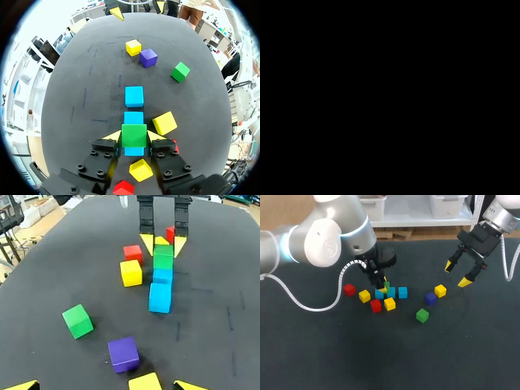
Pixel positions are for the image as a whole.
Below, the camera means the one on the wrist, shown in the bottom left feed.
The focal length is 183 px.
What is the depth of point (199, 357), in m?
0.213
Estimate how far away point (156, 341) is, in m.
0.236
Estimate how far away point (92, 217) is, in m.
0.501
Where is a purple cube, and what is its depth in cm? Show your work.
Pixel: (123, 353)
Endpoints: (111, 357), (137, 352)
Span in pixels = sqrt((137 - 111)**2 + (357 - 352)**2) = 26 px
True span ~ 3.0 cm
Distance from the camera = focal length * true span / span in pixels = 183 * 3.0 / 26 = 21.1 cm
